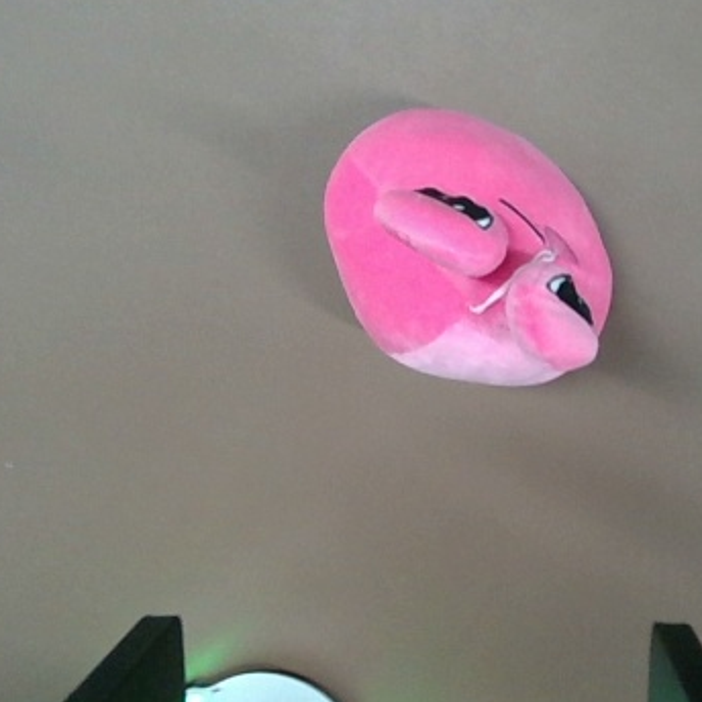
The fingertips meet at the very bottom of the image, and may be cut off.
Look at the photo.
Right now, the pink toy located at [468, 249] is 22.3 centimeters from the gripper tips.
